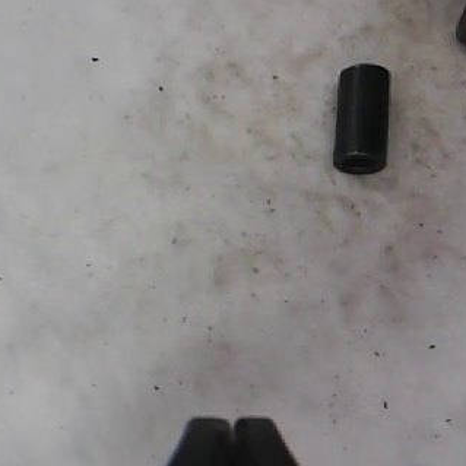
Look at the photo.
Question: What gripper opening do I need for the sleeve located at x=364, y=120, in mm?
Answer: 17

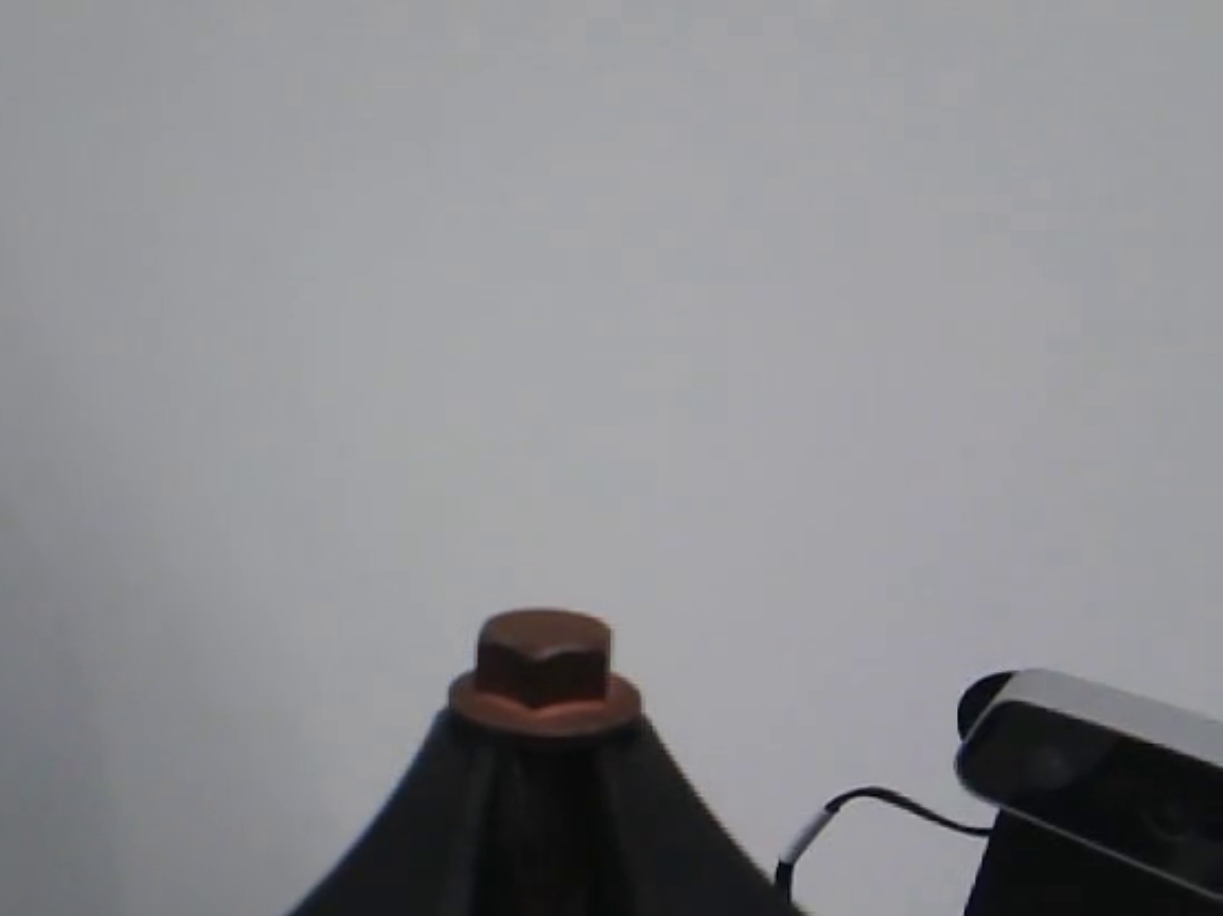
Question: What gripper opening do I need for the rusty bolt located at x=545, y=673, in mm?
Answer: 14

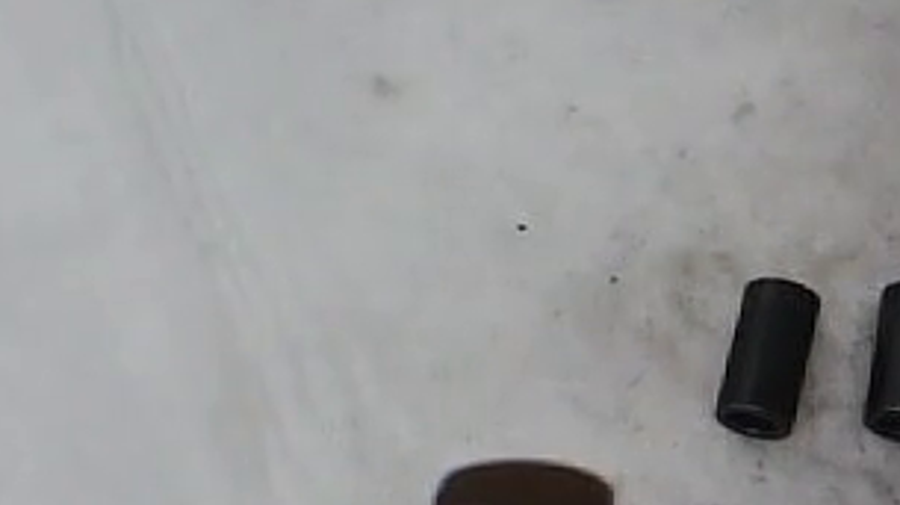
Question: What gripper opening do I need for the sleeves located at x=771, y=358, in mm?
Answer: 16

